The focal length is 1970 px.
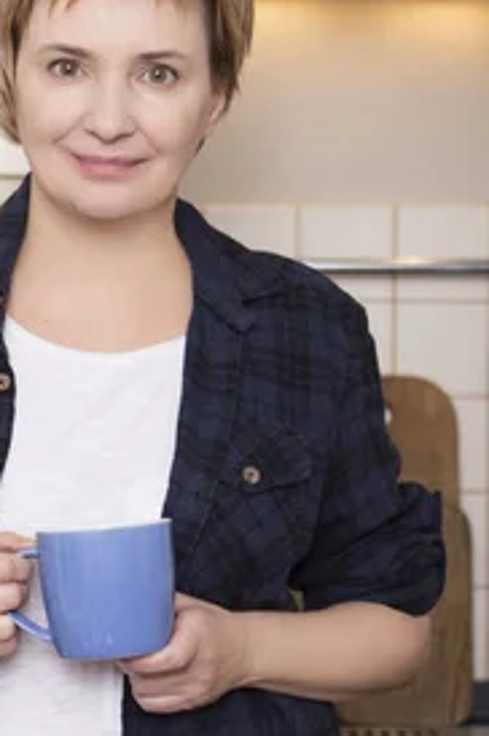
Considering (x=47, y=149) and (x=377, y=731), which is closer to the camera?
(x=47, y=149)

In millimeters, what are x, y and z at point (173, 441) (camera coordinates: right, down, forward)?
(-43, 45, 1193)

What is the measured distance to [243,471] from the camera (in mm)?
1208

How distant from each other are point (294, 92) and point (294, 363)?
112cm

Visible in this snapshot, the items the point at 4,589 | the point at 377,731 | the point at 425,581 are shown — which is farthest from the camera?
the point at 377,731

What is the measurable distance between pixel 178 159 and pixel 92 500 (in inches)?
8.4

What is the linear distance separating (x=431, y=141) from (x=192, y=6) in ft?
3.91

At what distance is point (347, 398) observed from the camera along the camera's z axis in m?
1.27

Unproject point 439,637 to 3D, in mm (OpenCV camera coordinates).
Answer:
(228, 317, 2316)

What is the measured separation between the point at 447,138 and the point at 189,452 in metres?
1.23

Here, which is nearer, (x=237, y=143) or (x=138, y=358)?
(x=138, y=358)

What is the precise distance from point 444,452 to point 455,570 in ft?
0.46

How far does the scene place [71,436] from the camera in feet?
3.89

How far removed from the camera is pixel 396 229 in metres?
2.34

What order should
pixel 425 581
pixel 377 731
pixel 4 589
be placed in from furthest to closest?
pixel 377 731
pixel 425 581
pixel 4 589

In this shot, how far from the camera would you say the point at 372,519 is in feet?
4.19

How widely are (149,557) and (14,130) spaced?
0.32 metres

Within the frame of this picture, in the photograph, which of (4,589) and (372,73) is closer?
(4,589)

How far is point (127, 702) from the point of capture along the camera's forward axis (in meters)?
1.18

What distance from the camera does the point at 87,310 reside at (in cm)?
123

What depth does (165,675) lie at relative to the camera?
44.7 inches

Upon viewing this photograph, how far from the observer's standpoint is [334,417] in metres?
1.26

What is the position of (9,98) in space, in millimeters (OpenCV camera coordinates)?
(-146, -168, 1229)
